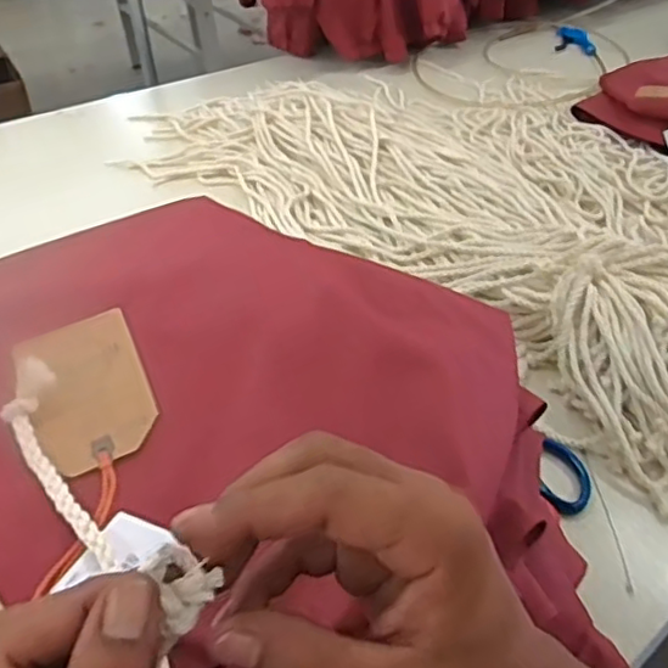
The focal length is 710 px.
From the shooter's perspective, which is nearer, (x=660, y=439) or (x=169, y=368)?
(x=169, y=368)

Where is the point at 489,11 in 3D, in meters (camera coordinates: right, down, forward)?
(0.333, -0.702, 1.432)

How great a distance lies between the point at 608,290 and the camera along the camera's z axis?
67.4 centimetres

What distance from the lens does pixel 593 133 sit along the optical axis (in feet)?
3.478

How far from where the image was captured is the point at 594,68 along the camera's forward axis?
1299 millimetres

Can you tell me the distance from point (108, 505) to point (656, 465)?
451mm

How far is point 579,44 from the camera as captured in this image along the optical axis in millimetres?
1398

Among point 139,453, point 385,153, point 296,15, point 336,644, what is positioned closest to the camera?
point 336,644

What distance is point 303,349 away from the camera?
1.344 feet

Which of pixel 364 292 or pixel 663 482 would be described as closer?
pixel 364 292

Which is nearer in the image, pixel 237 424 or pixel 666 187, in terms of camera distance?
pixel 237 424

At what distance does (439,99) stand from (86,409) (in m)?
0.988

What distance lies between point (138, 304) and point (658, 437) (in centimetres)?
43.8

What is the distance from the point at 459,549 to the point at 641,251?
1.820ft

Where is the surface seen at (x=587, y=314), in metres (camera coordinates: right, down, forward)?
(0.245, -0.018, 0.665)

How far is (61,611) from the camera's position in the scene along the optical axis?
240 millimetres

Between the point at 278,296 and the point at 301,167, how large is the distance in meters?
0.610

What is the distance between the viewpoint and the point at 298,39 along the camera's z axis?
4.572 ft

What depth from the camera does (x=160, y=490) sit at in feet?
1.239

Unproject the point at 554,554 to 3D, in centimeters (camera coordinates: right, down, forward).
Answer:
(14.7, 14.4, 48.0)

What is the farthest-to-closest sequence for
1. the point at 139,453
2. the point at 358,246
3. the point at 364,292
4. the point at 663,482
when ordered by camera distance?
the point at 358,246, the point at 663,482, the point at 364,292, the point at 139,453

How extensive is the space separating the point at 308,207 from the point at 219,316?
0.545 m

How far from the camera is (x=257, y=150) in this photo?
3.489ft
